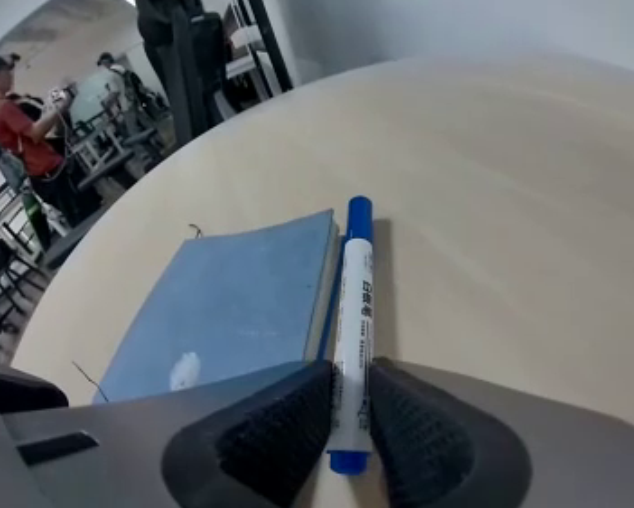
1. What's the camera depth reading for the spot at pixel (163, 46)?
24.6 inches
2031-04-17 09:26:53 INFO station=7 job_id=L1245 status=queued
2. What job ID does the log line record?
The log line records the job ID L1245.
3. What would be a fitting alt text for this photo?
A gripper's dark jaws close around a white and blue marker beside a blue notebook on a pale, curved-edge table.
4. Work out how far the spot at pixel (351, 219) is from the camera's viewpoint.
6.2 inches
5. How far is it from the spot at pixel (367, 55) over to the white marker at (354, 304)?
50.1 inches
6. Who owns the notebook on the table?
The photo can't tell us who owns the notebook.
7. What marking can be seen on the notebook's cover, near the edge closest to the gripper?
There is a whitish patch on the cover.
